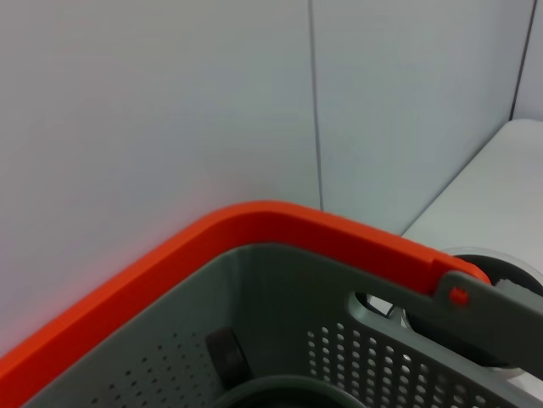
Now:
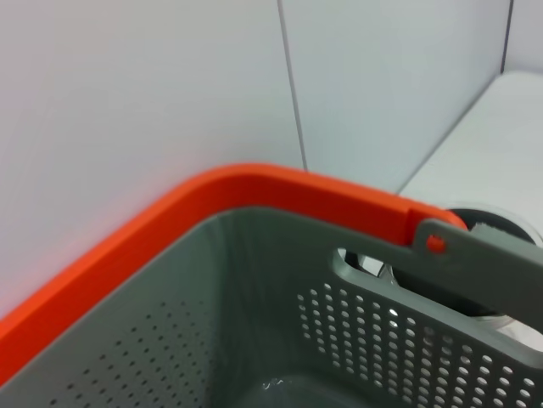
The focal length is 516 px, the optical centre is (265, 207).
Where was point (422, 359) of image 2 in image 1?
[432, 405]
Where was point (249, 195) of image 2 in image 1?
[269, 230]
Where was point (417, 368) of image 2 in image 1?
out of view
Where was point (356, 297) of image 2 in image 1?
[369, 339]
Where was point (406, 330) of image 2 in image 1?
[419, 376]
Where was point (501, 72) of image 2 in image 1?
[510, 118]
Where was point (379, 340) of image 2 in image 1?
[389, 383]
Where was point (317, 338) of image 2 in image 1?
[324, 375]
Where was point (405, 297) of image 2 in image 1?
[420, 344]
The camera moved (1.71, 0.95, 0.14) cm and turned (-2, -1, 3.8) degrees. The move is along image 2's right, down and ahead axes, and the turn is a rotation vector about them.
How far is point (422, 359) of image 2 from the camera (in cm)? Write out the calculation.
Same point in image 1: (432, 405)
Lens distortion: small
Without the rotation = (432, 405) rotated by (2, 1, -3.8) degrees = (452, 374)
Shift in x = 452 - 422 = 30 px
Pixels from centre = 452 - 265 = 187 px
Depth = (focal length * move right - pixels from centre * move ahead) / shift = (516 * 1.71 - 187 * 0.14) / 30 = (882.36 - 26.18) / 30 = 856.18 / 30 = 28.5 cm
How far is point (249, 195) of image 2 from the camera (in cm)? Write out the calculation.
Same point in image 1: (269, 230)
Lens distortion: small
Without the rotation = (269, 230) rotated by (2, 1, -3.8) degrees = (279, 211)
Shift in x = 279 - 249 = 30 px
Pixels from centre = 279 - 265 = 14 px
Depth = (focal length * move right - pixels from centre * move ahead) / shift = (516 * 1.71 - 14 * 0.14) / 30 = (882.36 - 1.96) / 30 = 880.4 / 30 = 29.3 cm
